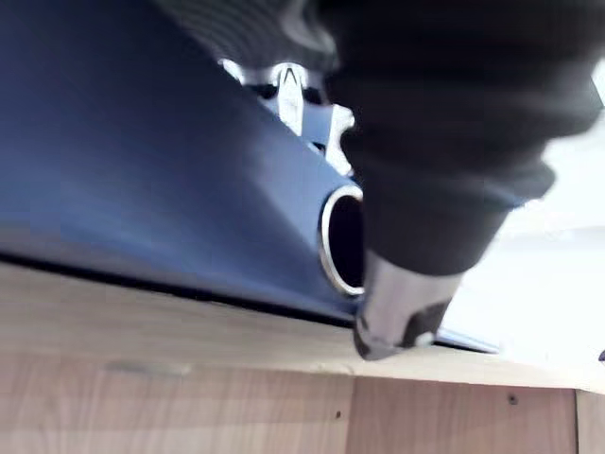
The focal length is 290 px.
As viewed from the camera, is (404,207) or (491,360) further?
(491,360)

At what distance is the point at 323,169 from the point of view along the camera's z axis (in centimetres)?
9.0

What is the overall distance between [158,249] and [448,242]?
6.4 centimetres

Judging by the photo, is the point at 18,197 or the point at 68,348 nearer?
the point at 18,197

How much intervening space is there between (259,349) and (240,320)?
0.016m

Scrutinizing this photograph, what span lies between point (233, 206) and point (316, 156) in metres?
0.030

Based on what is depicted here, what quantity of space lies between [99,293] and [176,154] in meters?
0.037

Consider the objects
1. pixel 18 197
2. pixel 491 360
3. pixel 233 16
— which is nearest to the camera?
pixel 18 197

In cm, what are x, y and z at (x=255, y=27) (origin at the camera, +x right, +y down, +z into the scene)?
(-1.4, -5.3, 7.3)

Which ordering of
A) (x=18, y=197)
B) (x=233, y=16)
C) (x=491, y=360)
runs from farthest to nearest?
(x=491, y=360)
(x=233, y=16)
(x=18, y=197)

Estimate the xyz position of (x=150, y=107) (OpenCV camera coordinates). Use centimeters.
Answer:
(-3.2, -2.6, 5.8)

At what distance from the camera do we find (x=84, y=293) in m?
0.066

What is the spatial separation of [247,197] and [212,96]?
0.025m

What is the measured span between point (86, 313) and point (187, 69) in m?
0.061

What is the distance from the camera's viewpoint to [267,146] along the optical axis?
0.078 m

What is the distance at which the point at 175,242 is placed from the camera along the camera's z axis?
64mm

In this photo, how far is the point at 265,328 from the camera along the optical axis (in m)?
0.092

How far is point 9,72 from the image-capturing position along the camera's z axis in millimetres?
43

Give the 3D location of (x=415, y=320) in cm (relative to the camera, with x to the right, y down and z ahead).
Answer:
(2.9, 2.3, 7.8)

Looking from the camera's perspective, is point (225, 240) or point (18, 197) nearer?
point (18, 197)

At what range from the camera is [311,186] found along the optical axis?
8.9 centimetres

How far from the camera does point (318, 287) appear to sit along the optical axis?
91mm

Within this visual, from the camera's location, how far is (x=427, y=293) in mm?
73
